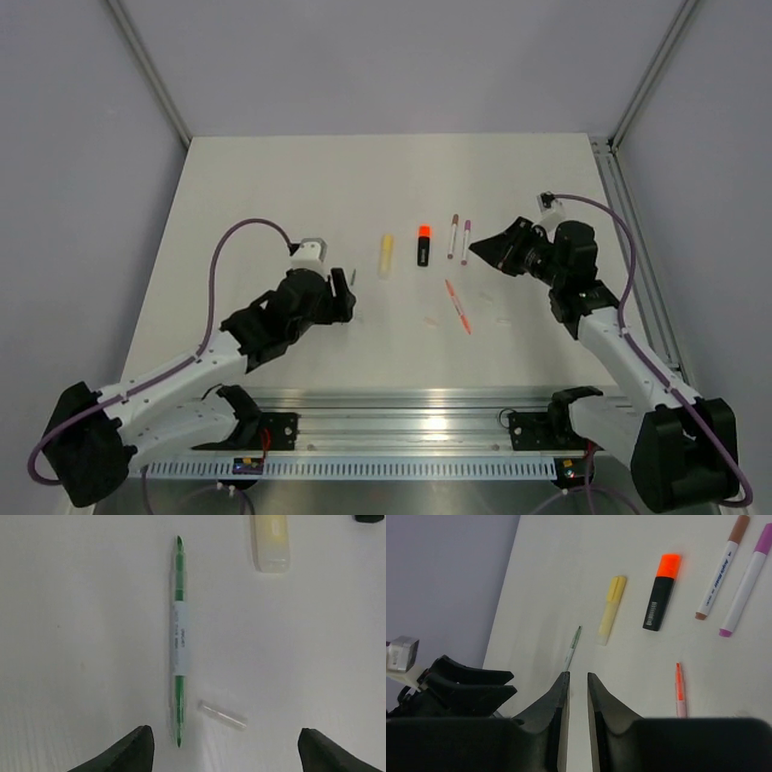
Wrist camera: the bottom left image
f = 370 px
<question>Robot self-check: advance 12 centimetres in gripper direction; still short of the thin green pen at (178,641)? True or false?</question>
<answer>False.</answer>
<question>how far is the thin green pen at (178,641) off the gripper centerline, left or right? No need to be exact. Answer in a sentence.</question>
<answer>To be in line with the thin green pen at (178,641), the fingertips should slide 3 centimetres left.</answer>
